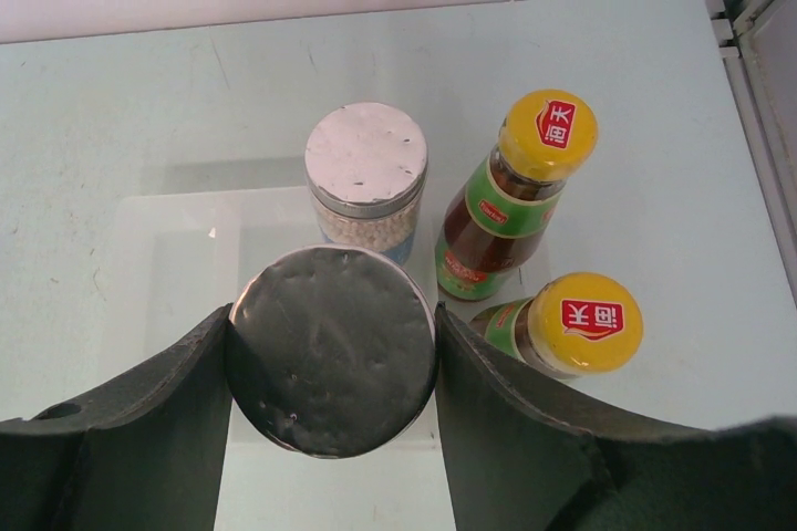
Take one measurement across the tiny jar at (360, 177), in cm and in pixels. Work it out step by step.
True size ≈ 5.4 cm
Edges: (305, 167), (422, 189)
Apparent size = √((422 − 305)² + (189 − 167)²) = 119 px
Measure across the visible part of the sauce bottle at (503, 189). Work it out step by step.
True size ≈ 3.9 cm
Edges: (475, 171), (549, 219)
Apparent size = √((549 − 475)² + (219 − 171)²) = 88 px
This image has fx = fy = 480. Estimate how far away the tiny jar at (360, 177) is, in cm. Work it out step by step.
Distance = focal length × true size ÷ apparent size = 480 × 5.4 ÷ 119 = 21.8 cm
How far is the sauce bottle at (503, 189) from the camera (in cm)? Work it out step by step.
Distance = focal length × true size ÷ apparent size = 480 × 3.9 ÷ 88 = 21.3 cm
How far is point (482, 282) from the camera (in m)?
0.29
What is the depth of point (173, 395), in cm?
8.6
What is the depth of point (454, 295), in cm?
33.2
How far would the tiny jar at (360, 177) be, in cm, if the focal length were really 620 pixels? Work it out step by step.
Distance = focal length × true size ÷ apparent size = 620 × 5.4 ÷ 119 = 28.1 cm
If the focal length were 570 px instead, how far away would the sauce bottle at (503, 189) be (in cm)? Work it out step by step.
Distance = focal length × true size ÷ apparent size = 570 × 3.9 ÷ 88 = 25.3 cm
